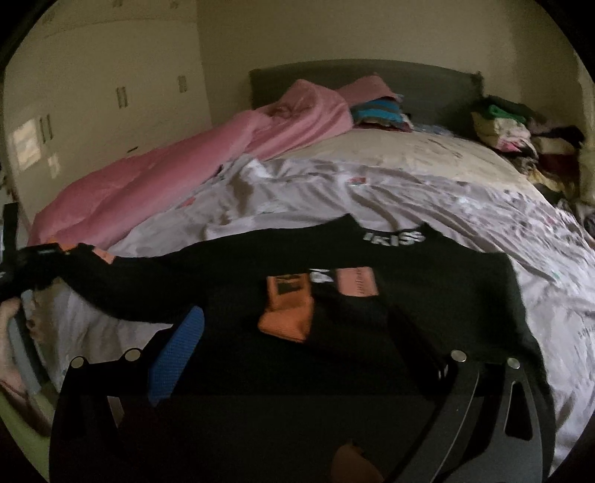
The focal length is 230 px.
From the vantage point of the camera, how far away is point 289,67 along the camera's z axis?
1.634 m

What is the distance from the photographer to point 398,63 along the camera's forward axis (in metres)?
1.310

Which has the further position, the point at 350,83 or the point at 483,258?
the point at 350,83

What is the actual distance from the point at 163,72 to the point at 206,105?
0.790 metres

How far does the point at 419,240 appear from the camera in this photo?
0.993 feet

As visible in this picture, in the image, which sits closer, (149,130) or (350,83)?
(350,83)

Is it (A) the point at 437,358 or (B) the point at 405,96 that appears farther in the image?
(B) the point at 405,96

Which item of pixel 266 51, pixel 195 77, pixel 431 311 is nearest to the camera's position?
pixel 431 311

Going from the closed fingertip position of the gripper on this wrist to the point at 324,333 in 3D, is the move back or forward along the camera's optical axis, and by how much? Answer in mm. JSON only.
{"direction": "forward", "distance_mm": 68}

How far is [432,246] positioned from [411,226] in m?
0.074

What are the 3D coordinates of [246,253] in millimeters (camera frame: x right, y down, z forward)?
(-67, 14, 307)

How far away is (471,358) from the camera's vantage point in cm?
15.3

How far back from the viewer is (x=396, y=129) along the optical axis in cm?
130.8

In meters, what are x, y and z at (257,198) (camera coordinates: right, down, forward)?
(-0.078, -0.092, 0.457)

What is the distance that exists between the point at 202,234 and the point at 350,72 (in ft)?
6.300

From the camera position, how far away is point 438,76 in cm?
120.6

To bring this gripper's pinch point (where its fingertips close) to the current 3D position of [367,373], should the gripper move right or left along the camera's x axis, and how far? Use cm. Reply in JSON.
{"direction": "right", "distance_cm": 6.1}

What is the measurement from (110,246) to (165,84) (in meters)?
2.284

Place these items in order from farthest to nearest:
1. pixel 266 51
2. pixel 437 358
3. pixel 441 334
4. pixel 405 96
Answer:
1. pixel 266 51
2. pixel 405 96
3. pixel 441 334
4. pixel 437 358

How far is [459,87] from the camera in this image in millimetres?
1154

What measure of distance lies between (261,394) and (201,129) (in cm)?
289.9

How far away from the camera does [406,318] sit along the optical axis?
0.298ft

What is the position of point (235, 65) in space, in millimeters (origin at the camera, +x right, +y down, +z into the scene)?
(-658, -1970, 1885)

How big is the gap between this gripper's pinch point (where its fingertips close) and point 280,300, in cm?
11.8

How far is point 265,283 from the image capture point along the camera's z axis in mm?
265

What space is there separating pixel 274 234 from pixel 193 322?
245 millimetres

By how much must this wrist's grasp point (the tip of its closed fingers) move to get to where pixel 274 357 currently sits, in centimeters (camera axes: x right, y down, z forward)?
(-2.1, 6.9, 6.4)
